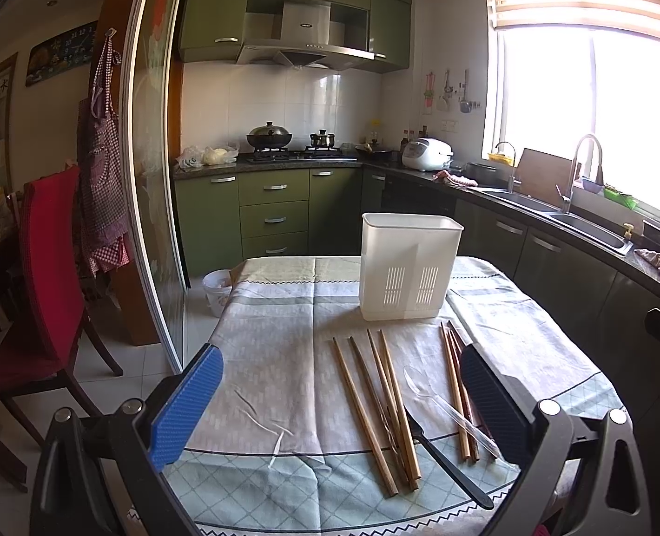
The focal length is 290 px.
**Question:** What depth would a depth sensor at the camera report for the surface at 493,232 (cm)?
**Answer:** I'd estimate 104.8 cm.

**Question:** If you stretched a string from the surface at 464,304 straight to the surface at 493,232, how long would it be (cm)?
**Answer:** About 74.4 cm apart.

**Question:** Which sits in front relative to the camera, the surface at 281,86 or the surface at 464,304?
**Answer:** The surface at 464,304, by the look of it.

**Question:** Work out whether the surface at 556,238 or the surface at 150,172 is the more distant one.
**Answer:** That's the surface at 150,172.

